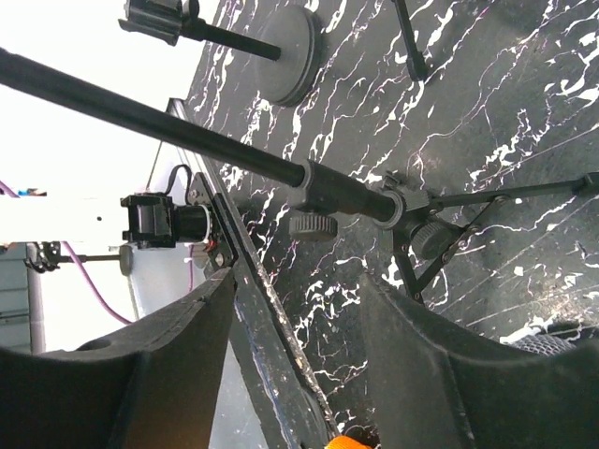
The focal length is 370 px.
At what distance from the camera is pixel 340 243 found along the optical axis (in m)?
0.388

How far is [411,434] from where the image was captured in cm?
8.1

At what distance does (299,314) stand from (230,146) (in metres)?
0.331

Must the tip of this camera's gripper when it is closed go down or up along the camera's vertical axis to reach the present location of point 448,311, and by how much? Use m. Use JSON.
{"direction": "down", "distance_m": 0.047}

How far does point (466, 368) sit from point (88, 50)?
0.759 meters

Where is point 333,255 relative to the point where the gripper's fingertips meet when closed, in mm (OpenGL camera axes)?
(38, -10, -247)

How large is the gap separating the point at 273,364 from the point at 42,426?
473 mm

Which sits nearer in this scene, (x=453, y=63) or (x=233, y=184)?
(x=453, y=63)

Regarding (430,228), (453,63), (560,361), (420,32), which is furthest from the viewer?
(420,32)

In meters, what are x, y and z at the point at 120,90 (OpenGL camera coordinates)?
(-0.345, 0.265, -0.698)

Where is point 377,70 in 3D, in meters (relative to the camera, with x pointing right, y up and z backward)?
(0.074, 0.149, -0.346)

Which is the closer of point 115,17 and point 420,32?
point 420,32

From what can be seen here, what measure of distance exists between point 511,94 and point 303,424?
16.02 inches

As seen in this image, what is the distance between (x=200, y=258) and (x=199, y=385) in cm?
58.0

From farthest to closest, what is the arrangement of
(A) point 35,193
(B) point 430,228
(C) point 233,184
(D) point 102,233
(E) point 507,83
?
(A) point 35,193 → (C) point 233,184 → (D) point 102,233 → (E) point 507,83 → (B) point 430,228

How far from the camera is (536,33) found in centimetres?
24.2

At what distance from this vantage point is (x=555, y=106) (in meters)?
0.235

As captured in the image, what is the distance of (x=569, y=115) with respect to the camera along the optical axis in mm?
229

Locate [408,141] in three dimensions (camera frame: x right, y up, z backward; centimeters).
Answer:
(9.5, 7.6, -32.1)

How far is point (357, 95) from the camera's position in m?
0.368

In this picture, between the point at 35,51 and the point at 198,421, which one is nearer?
the point at 198,421

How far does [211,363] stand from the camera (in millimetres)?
111

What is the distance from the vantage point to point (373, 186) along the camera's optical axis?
0.352 m

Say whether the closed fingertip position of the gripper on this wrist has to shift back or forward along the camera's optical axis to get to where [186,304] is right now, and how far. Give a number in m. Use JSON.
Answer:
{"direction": "back", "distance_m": 0.046}

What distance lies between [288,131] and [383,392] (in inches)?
15.36

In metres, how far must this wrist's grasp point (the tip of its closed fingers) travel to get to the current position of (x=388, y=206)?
0.098

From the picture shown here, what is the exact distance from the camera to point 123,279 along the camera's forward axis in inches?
41.55
